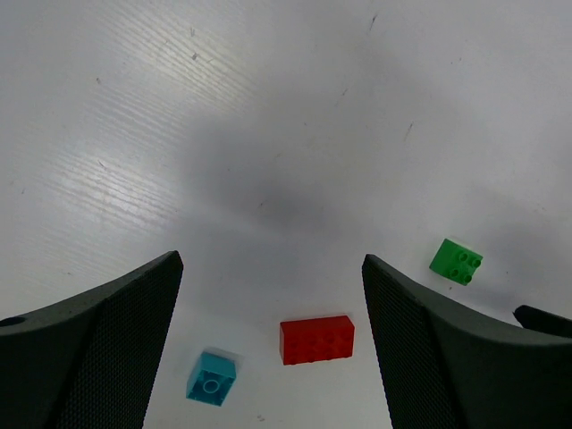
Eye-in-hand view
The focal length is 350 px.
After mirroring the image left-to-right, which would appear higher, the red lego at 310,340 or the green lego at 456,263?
the green lego
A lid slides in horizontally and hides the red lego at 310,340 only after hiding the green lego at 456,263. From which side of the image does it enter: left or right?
right
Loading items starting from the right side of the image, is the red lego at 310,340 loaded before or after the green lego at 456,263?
after
